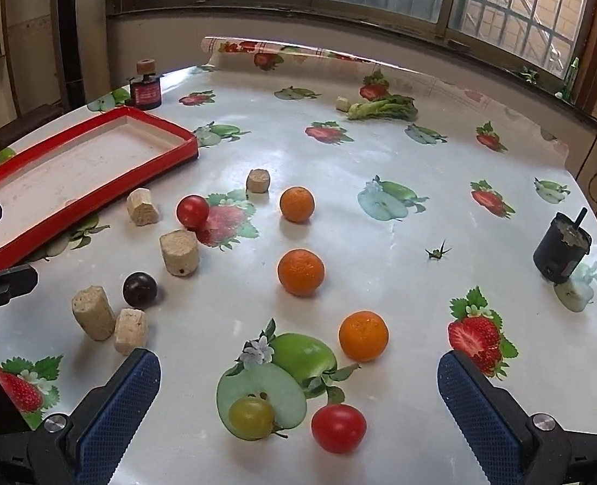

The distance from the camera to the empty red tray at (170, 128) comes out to 0.418m.
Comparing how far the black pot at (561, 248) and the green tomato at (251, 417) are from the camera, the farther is the black pot.
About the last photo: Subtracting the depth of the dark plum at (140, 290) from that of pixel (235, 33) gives 1.211m.
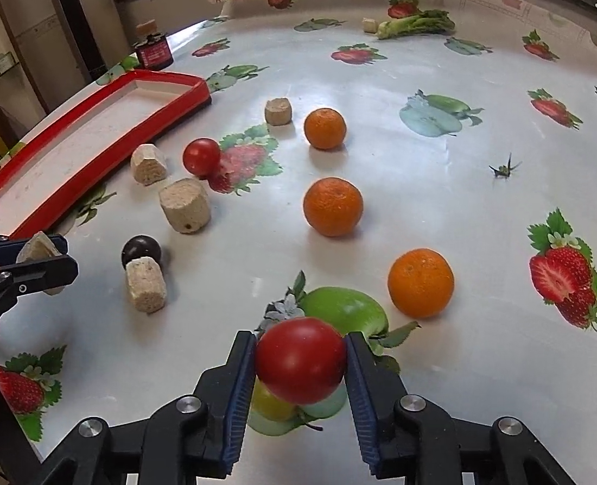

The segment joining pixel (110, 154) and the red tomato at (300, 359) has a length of 0.279m.
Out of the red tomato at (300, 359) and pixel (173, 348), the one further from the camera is pixel (173, 348).
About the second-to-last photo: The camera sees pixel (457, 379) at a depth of 0.092m.
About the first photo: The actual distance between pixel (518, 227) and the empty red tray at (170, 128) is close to 0.495m.
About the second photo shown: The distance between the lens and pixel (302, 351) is 0.099m.
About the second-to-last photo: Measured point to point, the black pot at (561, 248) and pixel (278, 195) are 0.332m apart.
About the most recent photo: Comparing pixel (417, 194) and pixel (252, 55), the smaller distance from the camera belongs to pixel (417, 194).
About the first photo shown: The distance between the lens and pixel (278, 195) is 0.365m.
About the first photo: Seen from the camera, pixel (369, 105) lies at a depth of 0.557m.
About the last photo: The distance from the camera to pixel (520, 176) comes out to 0.226m.
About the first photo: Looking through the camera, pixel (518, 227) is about 0.386m away.
